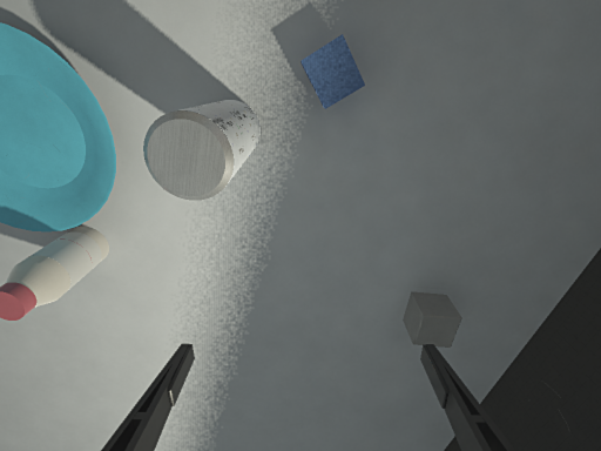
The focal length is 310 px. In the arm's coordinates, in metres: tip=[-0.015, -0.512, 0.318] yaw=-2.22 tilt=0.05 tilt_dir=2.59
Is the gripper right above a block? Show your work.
Block: pixel (332, 72)
Going straight down, the gripper lands at: (305, 178)
Offset right in the image ≈ 0.023 m
Offset up in the image ≈ 0.098 m
Image right, in the arm's axes = (cos(yaw), sin(yaw)) = (cos(-2.22), sin(-2.22)) = (-0.605, -0.797)
Image up, in the arm's axes = (-sin(yaw), cos(yaw)) = (0.797, -0.605)
Move = offset right × image right + offset up × image up = 0.023 × (-0.605, -0.797) + 0.098 × (0.797, -0.605) = (0.064, -0.078) m
Target = tip + move = (-0.015, -0.512) + (0.064, -0.078) = (0.049, -0.590) m
Distance to move = √(0.064² + (-0.078)²) = 0.101 m
Lined up (within 0.02 m)? 0.101 ≥ 0.02, so no
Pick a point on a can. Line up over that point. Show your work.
Can: pixel (201, 147)
Going straight down, the gripper lands at: (305, 178)
Offset right in the image ≈ -0.059 m
Offset up in the image ≈ 0.057 m
Image right, in the arm's axes = (cos(yaw), sin(yaw)) = (cos(-2.22), sin(-2.22)) = (-0.605, -0.797)
Image up, in the arm's axes = (-sin(yaw), cos(yaw)) = (0.797, -0.605)
Move = offset right × image right + offset up × image up = -0.059 × (-0.605, -0.797) + 0.057 × (0.797, -0.605) = (0.081, 0.013) m
Target = tip + move = (-0.015, -0.512) + (0.081, 0.013) = (0.066, -0.499) m
Distance to move = √(0.081² + 0.013²) = 0.082 m
Lined up to begin with (within 0.02 m)? 0.082 ≥ 0.02, so no
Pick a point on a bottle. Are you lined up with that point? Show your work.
Bottle: pixel (52, 271)
Going straight down, the gripper lands at: (305, 178)
Offset right in the image ≈ -0.228 m
Offset up in the image ≈ -0.062 m
Image right, in the arm's axes = (cos(yaw), sin(yaw)) = (cos(-2.22), sin(-2.22)) = (-0.605, -0.797)
Image up, in the arm's axes = (-sin(yaw), cos(yaw)) = (0.797, -0.605)
Move = offset right × image right + offset up × image up = -0.228 × (-0.605, -0.797) + (-0.062) × (0.797, -0.605) = (0.089, 0.219) m
Target = tip + move = (-0.015, -0.512) + (0.089, 0.219) = (0.074, -0.293) m
Distance to move = √(0.089² + 0.219²) = 0.236 m
Lined up (within 0.02 m)? 0.236 ≥ 0.02, so no
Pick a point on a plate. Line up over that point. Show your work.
Plate: pixel (49, 140)
Going straight down, the gripper lands at: (305, 178)
Offset right in the image ≈ -0.248 m
Offset up in the image ≈ 0.043 m
Image right, in the arm's axes = (cos(yaw), sin(yaw)) = (cos(-2.22), sin(-2.22)) = (-0.605, -0.797)
Image up, in the arm's axes = (-sin(yaw), cos(yaw)) = (0.797, -0.605)
Move = offset right × image right + offset up × image up = -0.248 × (-0.605, -0.797) + 0.043 × (0.797, -0.605) = (0.184, 0.172) m
Target = tip + move = (-0.015, -0.512) + (0.184, 0.172) = (0.169, -0.340) m
Distance to move = √(0.184² + 0.172²) = 0.252 m
Lined up to begin with (within 0.02 m)? 0.252 ≥ 0.02, so no
